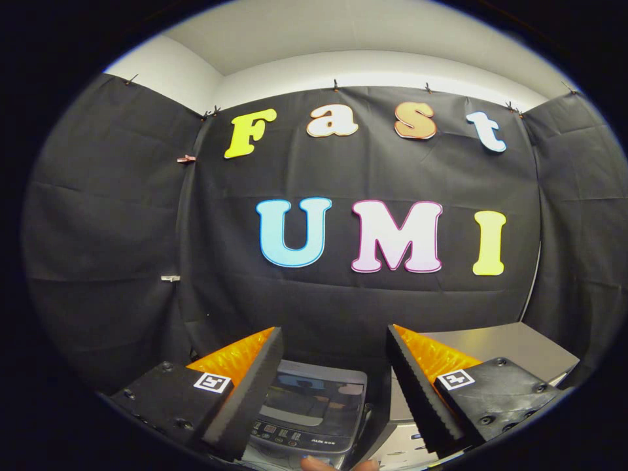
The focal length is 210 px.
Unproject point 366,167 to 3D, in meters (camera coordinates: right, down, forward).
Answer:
(0.208, -0.320, 0.817)

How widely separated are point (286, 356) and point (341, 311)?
381 millimetres

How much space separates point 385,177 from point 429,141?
11.56 inches

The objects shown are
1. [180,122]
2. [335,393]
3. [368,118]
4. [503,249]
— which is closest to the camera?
[335,393]

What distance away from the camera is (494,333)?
1.028 feet

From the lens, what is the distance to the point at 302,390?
0.474 m

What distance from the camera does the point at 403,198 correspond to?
0.769 metres

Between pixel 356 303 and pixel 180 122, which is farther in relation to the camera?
pixel 180 122

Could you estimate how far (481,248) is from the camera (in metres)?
0.651

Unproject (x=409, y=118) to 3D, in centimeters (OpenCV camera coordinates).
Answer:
(41.5, -62.4, 77.3)

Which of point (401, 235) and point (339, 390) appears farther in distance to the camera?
point (401, 235)

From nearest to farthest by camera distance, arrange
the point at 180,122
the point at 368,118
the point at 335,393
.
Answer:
1. the point at 335,393
2. the point at 368,118
3. the point at 180,122

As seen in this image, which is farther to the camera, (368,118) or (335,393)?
(368,118)

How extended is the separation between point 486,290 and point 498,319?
0.195m

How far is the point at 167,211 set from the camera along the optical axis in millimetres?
945

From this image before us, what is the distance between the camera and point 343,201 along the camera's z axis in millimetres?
832

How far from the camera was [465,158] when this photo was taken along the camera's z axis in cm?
68.8

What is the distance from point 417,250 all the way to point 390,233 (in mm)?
128

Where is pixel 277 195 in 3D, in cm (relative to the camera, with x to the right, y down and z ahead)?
(-15.9, -19.6, 90.4)

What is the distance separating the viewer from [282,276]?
866 mm

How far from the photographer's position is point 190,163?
1.048 meters

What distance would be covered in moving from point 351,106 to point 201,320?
1476 millimetres

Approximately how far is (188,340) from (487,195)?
1703mm
